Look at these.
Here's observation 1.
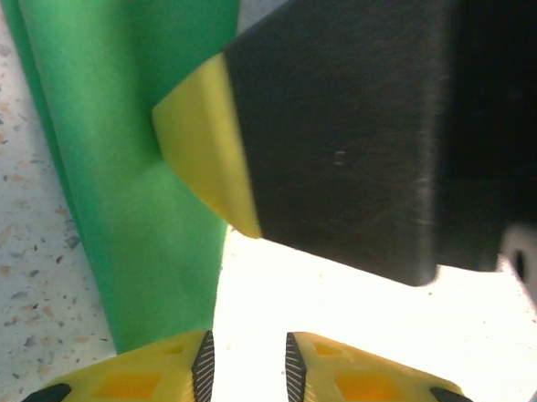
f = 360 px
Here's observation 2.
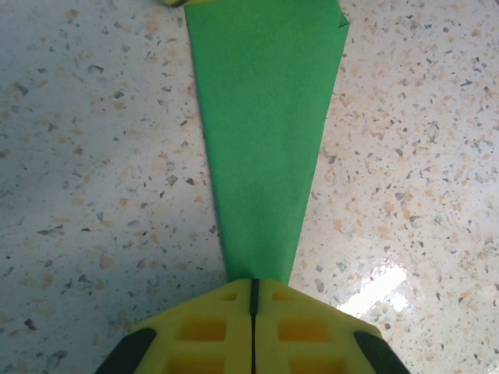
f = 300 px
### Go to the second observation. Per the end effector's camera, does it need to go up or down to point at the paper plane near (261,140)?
up

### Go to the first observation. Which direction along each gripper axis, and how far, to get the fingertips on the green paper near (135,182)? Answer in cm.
3.0 to the left, 3.9 up and 2.0 forward

